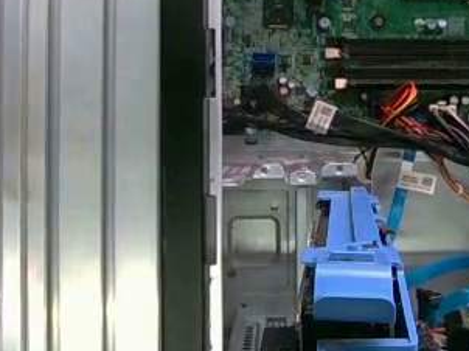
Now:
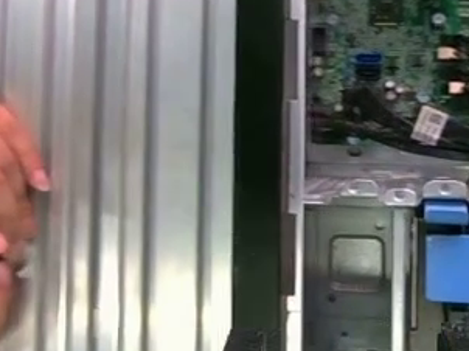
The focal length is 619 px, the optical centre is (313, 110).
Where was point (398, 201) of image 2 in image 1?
[301, 181]
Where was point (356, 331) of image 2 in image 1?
[254, 302]
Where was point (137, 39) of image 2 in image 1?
[36, 36]
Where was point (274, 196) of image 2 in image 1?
[198, 180]
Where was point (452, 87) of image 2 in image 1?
[337, 83]
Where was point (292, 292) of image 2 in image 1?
[214, 262]
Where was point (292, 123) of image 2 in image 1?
[211, 117]
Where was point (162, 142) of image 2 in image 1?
[64, 136]
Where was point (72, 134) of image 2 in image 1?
out of view
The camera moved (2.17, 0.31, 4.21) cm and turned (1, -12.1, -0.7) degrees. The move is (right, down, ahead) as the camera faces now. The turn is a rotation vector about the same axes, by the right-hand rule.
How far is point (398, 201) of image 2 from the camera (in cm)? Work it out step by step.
Match in image 1: (301, 181)
Lens distortion: small
Corrected for the turn = (301, 181) rotated by (-1, 12.1, 0.7) degrees = (432, 194)
Shift in x = 432 - 398 = 34 px
Pixels from centre = 432 - 313 = 119 px
Depth = (focal length * move right - pixels from centre * move ahead) / shift = (619 * 2.17 - 119 * 4.21) / 34 = (1343.23 - 500.99) / 34 = 842.24 / 34 = 24.8 cm
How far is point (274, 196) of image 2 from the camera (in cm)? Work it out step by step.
Match in image 1: (198, 180)
Lens distortion: small
Corrected for the turn = (198, 180) rotated by (-1, 12.1, 0.7) degrees = (329, 189)
Shift in x = 329 - 274 = 55 px
Pixels from centre = 329 - 313 = 16 px
Depth = (focal length * move right - pixels from centre * move ahead) / shift = (619 * 2.17 - 16 * 4.21) / 55 = (1343.23 - 67.36) / 55 = 1275.87 / 55 = 23.2 cm
